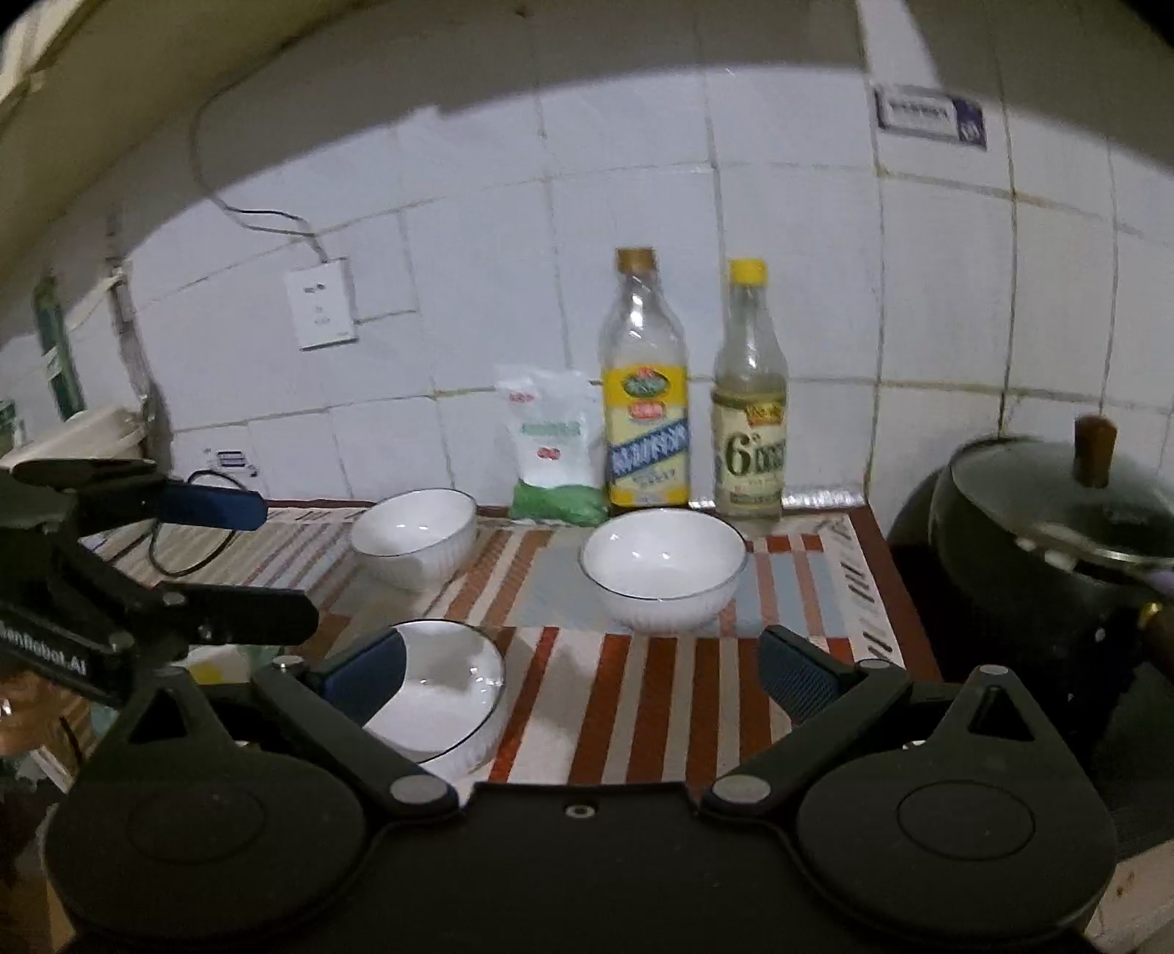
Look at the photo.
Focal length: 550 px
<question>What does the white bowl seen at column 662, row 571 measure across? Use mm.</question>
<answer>Approximately 113 millimetres</answer>
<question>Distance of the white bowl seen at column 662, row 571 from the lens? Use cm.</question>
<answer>Approximately 43.0 centimetres</answer>
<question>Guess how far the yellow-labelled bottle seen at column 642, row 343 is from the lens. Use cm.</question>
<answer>Approximately 43.9 centimetres</answer>
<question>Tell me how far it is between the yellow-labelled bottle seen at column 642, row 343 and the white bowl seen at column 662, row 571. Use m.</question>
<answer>Approximately 0.188 metres</answer>
